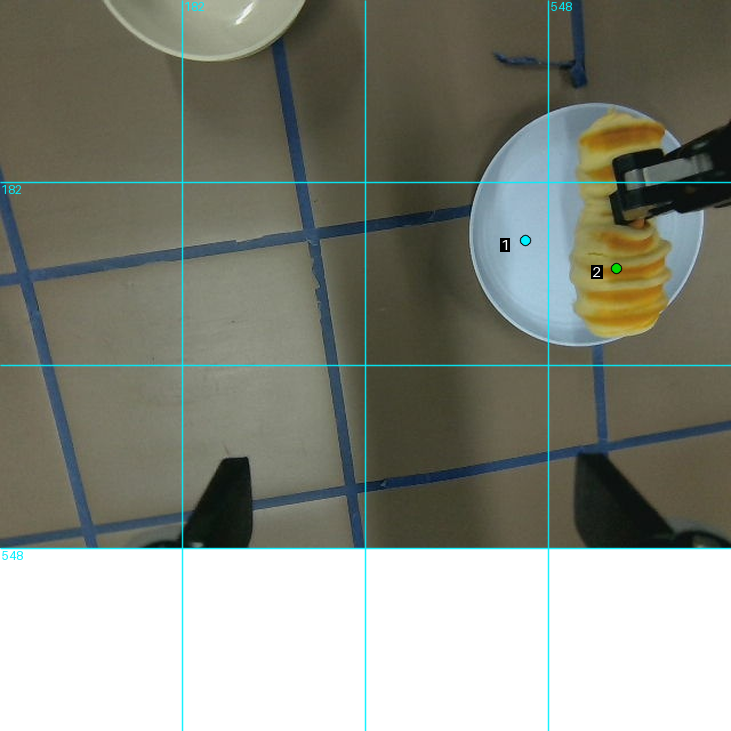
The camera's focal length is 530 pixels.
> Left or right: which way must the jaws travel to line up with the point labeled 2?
Right.
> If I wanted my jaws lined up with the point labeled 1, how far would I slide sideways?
Right by 0.121m.
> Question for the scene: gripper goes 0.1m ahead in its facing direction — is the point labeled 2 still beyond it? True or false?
True.
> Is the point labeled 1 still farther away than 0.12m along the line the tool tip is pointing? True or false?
True.
